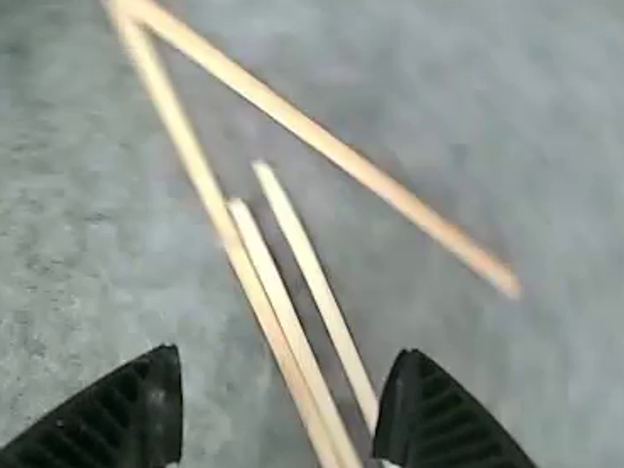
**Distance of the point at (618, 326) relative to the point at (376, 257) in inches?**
3.6

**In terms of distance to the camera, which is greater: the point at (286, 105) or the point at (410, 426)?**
point at (286, 105)

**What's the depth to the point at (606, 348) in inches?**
10.9

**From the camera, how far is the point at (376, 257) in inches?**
9.5

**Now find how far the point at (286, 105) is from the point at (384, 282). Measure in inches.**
2.6

